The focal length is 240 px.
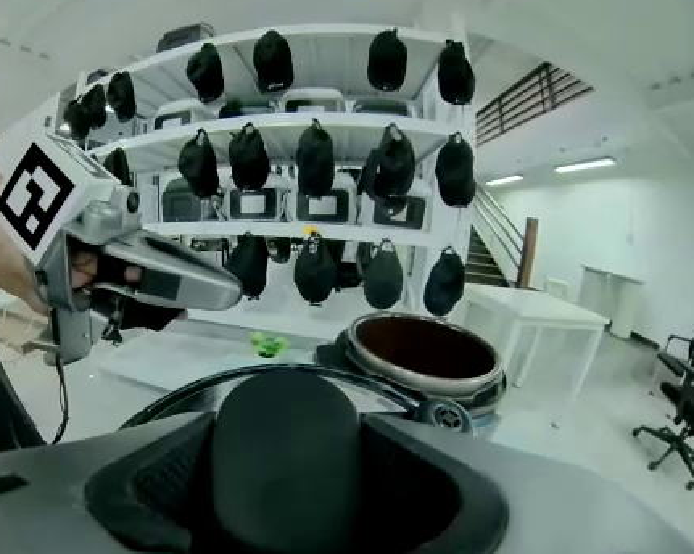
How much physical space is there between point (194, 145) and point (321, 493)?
3.467ft

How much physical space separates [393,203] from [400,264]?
0.22m

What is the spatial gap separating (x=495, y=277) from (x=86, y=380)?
538.7 centimetres

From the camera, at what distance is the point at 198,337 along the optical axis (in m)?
1.58

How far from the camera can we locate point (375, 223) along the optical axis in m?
1.10

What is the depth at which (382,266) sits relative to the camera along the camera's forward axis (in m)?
0.87

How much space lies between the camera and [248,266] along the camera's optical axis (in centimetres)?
83.6

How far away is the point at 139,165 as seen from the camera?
109.8 centimetres

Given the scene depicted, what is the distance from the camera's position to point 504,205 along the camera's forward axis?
4950 mm

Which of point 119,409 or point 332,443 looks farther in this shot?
point 119,409

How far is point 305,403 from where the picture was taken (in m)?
0.10

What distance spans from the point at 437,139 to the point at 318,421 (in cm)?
111.0

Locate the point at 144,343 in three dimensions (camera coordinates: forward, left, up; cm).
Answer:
(132.6, 145.1, -47.9)

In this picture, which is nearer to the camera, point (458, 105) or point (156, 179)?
point (458, 105)

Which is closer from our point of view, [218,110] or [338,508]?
[338,508]

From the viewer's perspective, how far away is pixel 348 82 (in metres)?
1.22

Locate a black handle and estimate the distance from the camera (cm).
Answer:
(284, 490), 6.6 cm

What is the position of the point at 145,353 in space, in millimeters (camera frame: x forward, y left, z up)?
(1228, 1339, -514)
